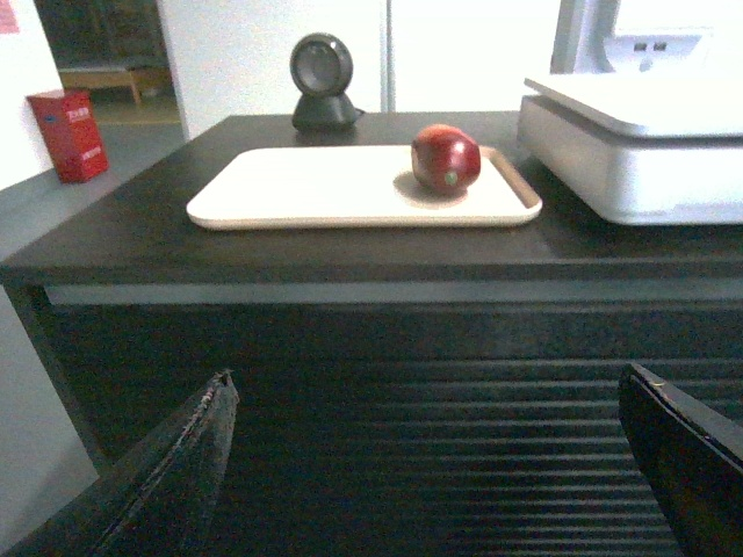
Tell me whether the jaws would still fall short of the white printer once pushed 0.1 m along their axis. Answer: Yes
